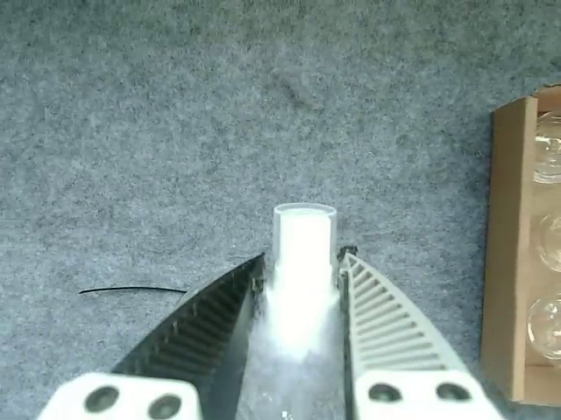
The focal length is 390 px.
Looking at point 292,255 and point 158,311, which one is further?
point 158,311

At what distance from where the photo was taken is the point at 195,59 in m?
0.234

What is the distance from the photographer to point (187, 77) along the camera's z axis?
236 mm

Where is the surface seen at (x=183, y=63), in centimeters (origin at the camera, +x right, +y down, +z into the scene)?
(-5.7, -8.7, 23.5)

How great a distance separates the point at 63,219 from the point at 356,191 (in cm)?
18.4

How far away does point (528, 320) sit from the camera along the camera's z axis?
0.228 metres

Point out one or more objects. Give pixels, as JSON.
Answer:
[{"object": "thin black wire", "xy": [130, 288]}]

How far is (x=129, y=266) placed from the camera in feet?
0.823

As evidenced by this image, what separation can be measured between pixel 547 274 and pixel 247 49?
0.215 meters

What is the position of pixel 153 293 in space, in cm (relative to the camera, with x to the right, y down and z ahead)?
(-8.0, 5.3, 25.1)

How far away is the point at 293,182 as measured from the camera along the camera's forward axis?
23.5 centimetres

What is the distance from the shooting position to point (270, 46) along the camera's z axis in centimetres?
22.9

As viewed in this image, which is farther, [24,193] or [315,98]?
[24,193]

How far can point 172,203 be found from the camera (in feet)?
0.801

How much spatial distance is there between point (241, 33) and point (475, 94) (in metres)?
0.137

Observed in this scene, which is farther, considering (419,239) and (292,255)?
(419,239)

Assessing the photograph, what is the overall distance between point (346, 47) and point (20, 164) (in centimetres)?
21.4

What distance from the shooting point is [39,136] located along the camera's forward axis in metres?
0.249
